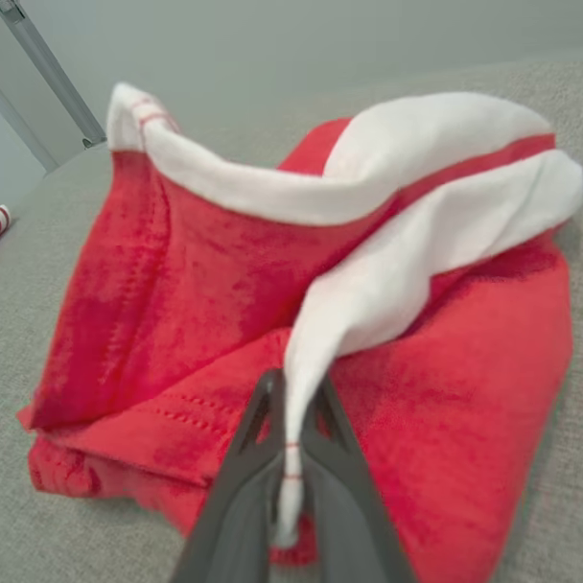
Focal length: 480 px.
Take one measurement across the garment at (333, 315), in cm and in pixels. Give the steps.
True span ≈ 12.3 cm
Endpoints: (86, 243), (560, 382)
Span in pixels = sqrt((560 - 86)^2 + (382 - 243)^2) = 494 px
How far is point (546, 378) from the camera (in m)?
0.113
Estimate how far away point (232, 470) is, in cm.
7.8
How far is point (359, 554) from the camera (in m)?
0.064
